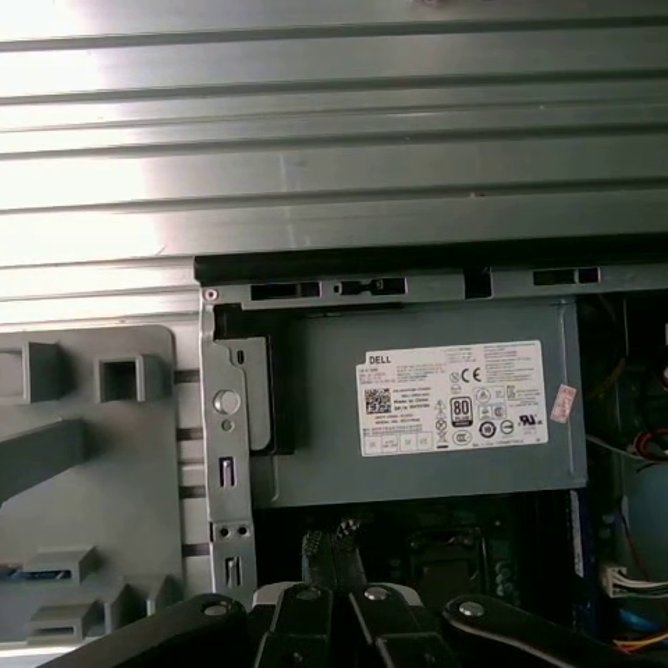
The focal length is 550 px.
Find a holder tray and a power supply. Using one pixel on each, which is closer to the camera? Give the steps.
Holder tray: at (118, 487), depth: about 37.2 cm
Power supply: at (437, 419), depth: about 22.5 cm
Comparison: 22.5 < 37.2
Answer: power supply
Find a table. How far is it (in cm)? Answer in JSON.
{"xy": [272, 139], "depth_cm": 38.6}
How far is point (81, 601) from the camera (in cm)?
36.6
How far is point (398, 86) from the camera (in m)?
0.389
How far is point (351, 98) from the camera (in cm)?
38.8
